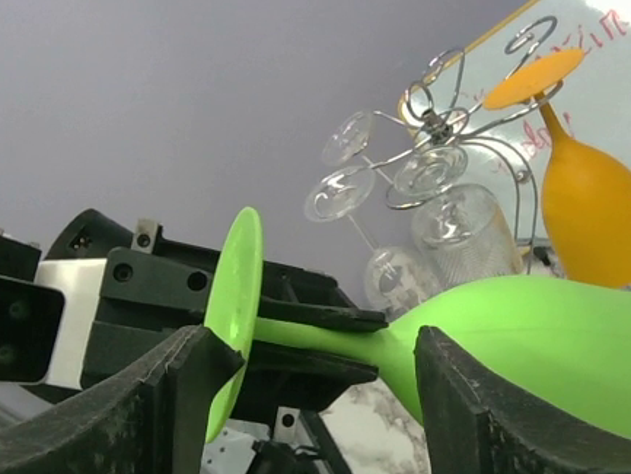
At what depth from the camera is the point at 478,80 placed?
777 mm

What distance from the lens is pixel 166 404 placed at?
0.10m

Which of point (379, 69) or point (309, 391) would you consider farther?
point (379, 69)

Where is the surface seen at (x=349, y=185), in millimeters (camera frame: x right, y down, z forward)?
(29, -43, 486)

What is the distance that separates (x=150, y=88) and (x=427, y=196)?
1.760 feet

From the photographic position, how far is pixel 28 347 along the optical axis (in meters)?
0.24

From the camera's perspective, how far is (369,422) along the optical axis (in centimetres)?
77.0

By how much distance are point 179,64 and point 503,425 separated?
2.616 feet

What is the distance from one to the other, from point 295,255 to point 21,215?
0.40 m

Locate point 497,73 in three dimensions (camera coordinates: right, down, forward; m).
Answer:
(0.245, -0.219, 0.767)

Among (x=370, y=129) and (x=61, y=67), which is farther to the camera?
(x=61, y=67)

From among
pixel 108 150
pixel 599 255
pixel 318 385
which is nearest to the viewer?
pixel 318 385

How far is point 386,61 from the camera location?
2.920ft

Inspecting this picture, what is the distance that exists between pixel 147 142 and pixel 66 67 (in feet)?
0.45

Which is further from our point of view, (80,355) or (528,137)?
(528,137)

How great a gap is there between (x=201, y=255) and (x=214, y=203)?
616mm

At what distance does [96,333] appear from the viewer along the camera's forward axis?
0.23 metres

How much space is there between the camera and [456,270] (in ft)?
1.39

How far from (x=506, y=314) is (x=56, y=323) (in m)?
0.18

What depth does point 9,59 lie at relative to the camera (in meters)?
0.74

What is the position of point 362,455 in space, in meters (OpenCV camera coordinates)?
(0.061, 0.288, 0.737)

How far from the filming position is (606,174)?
16.28 inches

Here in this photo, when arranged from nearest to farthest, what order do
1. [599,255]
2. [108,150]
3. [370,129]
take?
[599,255], [370,129], [108,150]
